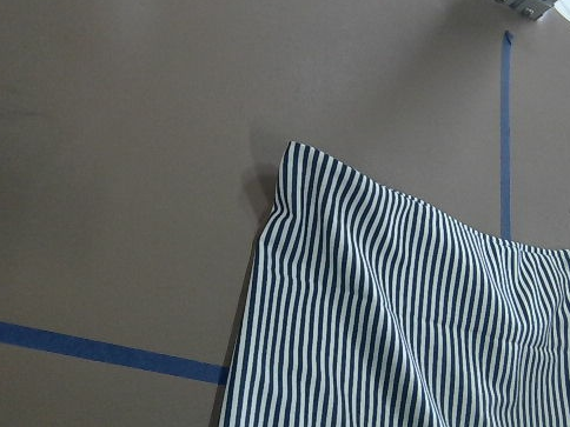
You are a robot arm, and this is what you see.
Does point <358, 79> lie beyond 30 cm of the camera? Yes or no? yes
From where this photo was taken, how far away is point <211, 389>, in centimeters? 31.2 cm
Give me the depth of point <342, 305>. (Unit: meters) 0.353 m
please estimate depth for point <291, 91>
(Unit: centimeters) 39.2 cm
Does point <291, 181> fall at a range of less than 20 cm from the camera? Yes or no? no
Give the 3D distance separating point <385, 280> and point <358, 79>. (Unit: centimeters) 15.6 cm
